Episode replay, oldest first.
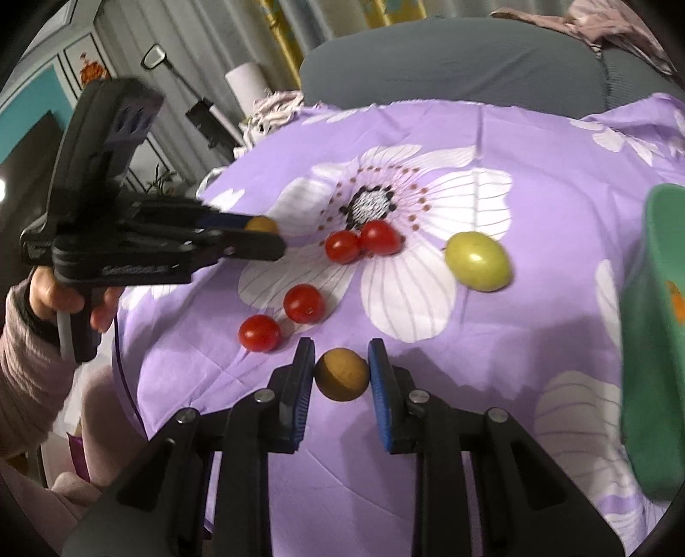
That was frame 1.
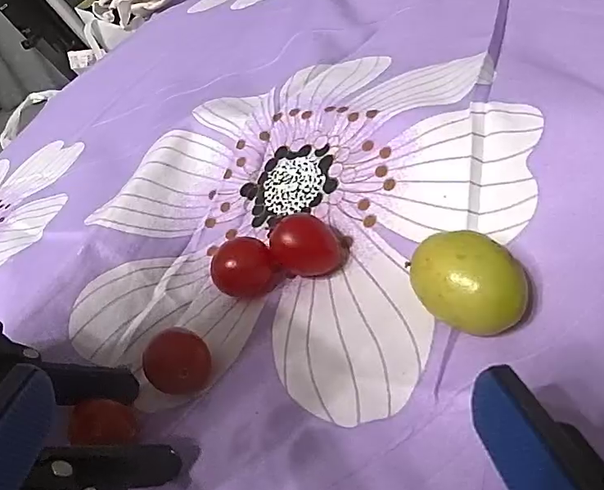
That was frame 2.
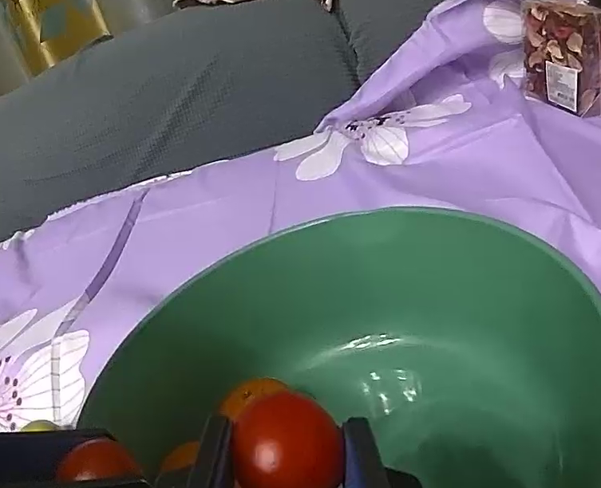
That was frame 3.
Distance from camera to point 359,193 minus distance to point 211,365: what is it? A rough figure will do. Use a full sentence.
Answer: The distance from the camera to point 359,193 exceeds that to point 211,365 by 16 cm.
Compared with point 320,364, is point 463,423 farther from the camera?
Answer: No
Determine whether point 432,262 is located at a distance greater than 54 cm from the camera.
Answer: No
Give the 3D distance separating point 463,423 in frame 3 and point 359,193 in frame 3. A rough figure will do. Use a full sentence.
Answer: The 3D distance between point 463,423 in frame 3 and point 359,193 in frame 3 comes to 23 cm.
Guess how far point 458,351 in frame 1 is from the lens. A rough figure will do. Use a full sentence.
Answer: Point 458,351 in frame 1 has a depth from the camera of 13 cm.
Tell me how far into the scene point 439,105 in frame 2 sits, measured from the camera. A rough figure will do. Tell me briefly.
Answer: Point 439,105 in frame 2 sits 23 cm from the camera.
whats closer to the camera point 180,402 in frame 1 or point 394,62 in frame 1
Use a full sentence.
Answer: Looking at point 180,402 in frame 1 and point 394,62 in frame 1, the camera sits closer to point 180,402 in frame 1.
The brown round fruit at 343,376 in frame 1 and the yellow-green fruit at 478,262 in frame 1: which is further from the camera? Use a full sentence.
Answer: Comparing the brown round fruit at 343,376 in frame 1 with the yellow-green fruit at 478,262 in frame 1, the object at greater depth is the yellow-green fruit.
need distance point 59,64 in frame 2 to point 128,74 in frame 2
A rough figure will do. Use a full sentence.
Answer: The Euclidean distance from point 59,64 in frame 2 to point 128,74 in frame 2 measures 103 cm.
